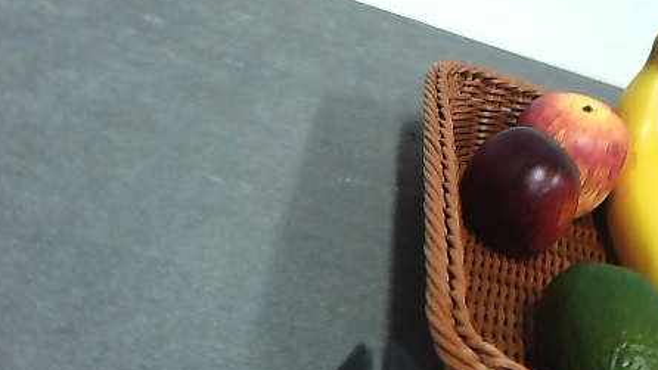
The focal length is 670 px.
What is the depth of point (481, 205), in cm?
35.4
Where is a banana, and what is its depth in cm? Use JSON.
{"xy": [651, 232], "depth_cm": 36.9}
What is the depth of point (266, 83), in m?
0.472
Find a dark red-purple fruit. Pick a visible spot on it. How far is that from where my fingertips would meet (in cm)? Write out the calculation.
Where the fingertips would meet: at (383, 363), depth: about 12.3 cm
Dark red-purple fruit: at (520, 187), depth: about 34.0 cm
Ahead = object depth - fingertip depth = 34.0 - 12.3 = 21.7 cm
Right of the fingertips: about 7.1 cm
Down from the fingertips: about -3.7 cm
Total distance = sqrt(ahead^2 + right^2 + down^2) = sqrt(21.7^2 + 7.1^2 + (-3.7)^2) = 23.1 cm
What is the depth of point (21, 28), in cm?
42.6
